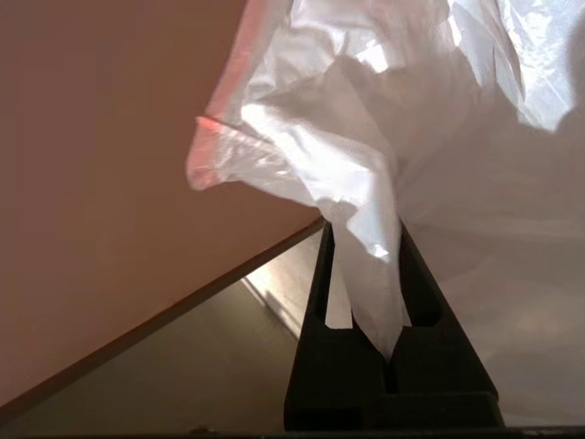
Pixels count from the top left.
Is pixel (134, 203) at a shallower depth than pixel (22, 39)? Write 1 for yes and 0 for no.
0
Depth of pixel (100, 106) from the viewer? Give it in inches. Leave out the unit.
17.8
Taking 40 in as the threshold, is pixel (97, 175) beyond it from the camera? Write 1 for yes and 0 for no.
0
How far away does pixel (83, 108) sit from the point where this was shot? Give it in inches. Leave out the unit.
17.5
